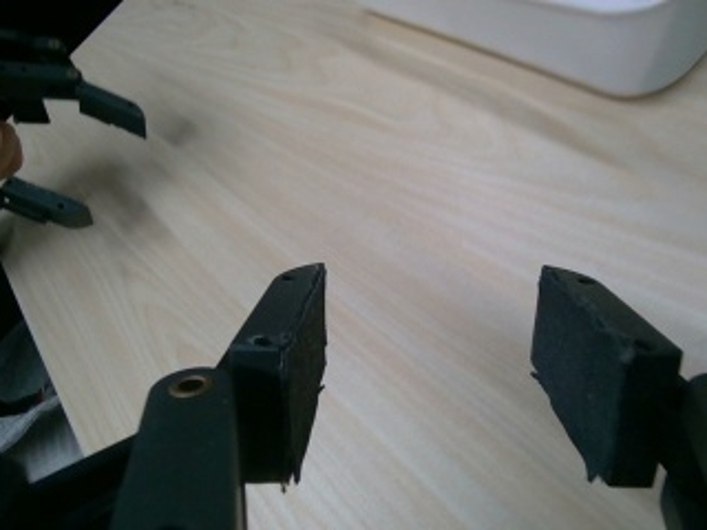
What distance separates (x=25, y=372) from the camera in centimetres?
135.1

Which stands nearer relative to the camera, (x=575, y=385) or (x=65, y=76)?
(x=575, y=385)

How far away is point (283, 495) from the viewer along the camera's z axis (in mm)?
182

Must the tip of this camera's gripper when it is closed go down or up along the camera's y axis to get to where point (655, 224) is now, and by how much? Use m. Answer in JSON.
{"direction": "up", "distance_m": 0.021}

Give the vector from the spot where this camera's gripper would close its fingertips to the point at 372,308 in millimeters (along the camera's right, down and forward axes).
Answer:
(-8, 12, 90)

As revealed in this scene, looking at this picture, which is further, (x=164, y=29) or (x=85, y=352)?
(x=164, y=29)

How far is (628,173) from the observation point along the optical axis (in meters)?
0.174

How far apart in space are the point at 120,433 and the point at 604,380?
0.233m

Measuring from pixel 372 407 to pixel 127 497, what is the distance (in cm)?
13.8

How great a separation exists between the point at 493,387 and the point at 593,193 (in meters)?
0.083

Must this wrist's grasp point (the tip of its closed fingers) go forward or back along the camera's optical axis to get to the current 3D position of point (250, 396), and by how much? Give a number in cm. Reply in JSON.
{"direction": "back", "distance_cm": 3.9}

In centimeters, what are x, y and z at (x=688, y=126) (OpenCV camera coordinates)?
(12.6, -5.2, 17.1)

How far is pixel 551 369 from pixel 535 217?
0.348 ft

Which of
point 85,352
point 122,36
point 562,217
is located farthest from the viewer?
point 122,36

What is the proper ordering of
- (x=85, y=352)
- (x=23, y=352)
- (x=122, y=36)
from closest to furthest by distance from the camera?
(x=85, y=352), (x=122, y=36), (x=23, y=352)

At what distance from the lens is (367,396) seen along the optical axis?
18.4cm

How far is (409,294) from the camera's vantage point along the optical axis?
196mm

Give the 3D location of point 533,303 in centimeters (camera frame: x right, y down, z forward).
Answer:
(6.5, 1.4, 16.9)

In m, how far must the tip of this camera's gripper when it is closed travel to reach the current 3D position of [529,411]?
0.073

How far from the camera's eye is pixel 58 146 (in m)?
0.435

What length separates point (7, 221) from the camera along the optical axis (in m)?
0.409

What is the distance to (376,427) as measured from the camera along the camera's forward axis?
6.97 inches

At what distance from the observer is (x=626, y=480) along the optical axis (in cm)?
7.1

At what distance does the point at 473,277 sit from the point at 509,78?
10.5 cm

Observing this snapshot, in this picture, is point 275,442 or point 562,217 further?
point 562,217

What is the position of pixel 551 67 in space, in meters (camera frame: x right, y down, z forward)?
(0.089, -0.089, 0.209)

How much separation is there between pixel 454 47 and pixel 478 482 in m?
0.212
